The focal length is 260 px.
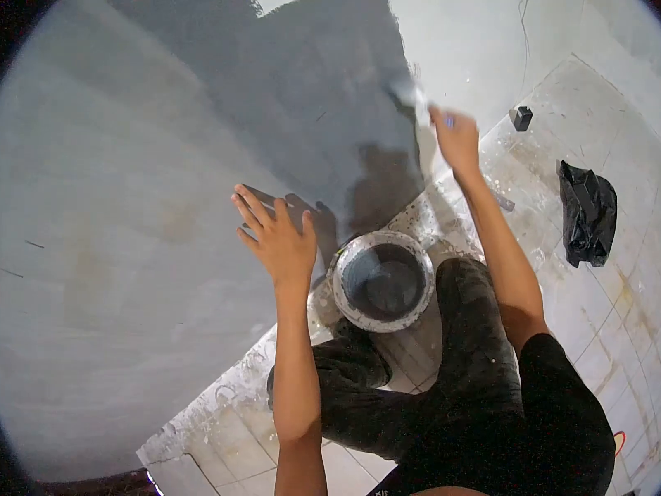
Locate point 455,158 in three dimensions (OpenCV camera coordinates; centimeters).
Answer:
(18.2, -13.5, 32.6)

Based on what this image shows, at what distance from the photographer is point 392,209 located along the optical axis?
2.765 ft

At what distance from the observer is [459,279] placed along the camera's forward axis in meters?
0.566

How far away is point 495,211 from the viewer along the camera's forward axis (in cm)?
31.4

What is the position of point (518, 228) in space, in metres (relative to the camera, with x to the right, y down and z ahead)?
(0.656, -0.073, 0.711)

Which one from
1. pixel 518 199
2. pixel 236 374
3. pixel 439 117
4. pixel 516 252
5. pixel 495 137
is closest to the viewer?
pixel 516 252

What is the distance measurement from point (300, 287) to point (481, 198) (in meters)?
0.297

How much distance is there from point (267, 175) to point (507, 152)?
0.907 m

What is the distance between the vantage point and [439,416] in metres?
0.423

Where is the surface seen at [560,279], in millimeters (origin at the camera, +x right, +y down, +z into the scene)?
(800, 105, 608)

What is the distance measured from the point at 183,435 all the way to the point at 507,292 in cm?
165.8

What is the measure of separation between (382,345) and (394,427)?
0.349m

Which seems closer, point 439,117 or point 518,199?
point 439,117

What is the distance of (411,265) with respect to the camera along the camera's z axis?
89.2 cm

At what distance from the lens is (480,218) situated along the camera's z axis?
33.0 cm

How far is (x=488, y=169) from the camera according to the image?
800 mm

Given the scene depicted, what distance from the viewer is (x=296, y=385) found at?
1.054 feet

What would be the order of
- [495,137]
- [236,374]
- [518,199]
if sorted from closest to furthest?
1. [518,199]
2. [495,137]
3. [236,374]

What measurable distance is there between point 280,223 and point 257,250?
0.062 meters

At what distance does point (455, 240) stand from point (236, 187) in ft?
2.404

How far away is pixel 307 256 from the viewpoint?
0.389 m

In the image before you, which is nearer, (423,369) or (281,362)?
(281,362)

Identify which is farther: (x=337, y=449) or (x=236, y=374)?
(x=236, y=374)
